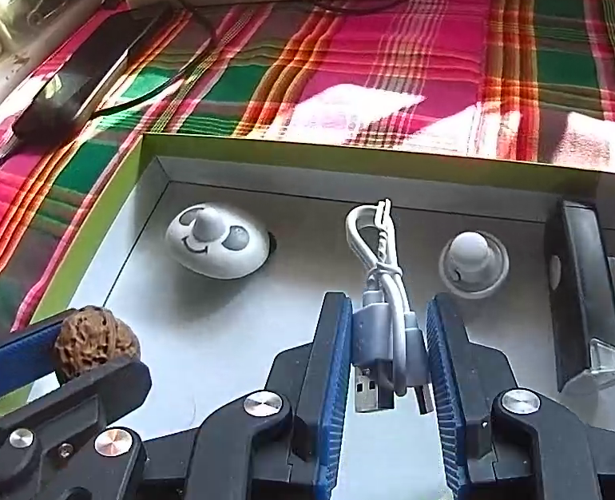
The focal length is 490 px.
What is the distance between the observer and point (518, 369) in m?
0.159

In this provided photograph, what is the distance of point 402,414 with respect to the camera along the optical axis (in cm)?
16.2

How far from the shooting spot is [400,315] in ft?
0.370

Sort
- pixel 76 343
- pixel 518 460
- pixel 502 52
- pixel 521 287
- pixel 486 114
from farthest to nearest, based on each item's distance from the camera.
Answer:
pixel 502 52
pixel 486 114
pixel 521 287
pixel 76 343
pixel 518 460

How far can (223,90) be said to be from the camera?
28.8cm

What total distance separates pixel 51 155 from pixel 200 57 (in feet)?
0.408

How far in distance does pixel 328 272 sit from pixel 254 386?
0.055 metres

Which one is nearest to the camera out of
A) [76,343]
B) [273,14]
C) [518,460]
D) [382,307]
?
[518,460]

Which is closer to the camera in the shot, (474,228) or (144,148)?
(474,228)

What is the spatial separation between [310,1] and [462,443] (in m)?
0.323

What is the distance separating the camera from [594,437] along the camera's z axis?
0.227ft

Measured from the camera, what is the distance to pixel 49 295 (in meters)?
0.183

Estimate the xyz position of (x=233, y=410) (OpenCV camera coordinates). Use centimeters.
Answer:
(-1.4, 2.8, 8.3)

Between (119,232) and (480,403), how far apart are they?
0.186m

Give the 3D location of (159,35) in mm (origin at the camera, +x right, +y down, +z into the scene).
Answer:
(-127, -170, 363)

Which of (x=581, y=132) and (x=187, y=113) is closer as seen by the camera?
(x=581, y=132)

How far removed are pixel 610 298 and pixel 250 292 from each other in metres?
0.137

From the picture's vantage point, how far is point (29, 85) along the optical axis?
1.210ft

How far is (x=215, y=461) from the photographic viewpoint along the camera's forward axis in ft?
0.235

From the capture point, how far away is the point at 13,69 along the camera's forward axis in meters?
0.415

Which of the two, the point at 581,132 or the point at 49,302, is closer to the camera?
the point at 49,302

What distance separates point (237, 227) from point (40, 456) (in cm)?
12.2

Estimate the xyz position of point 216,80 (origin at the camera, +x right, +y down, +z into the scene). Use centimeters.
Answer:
(-6.1, -10.7, 29.9)
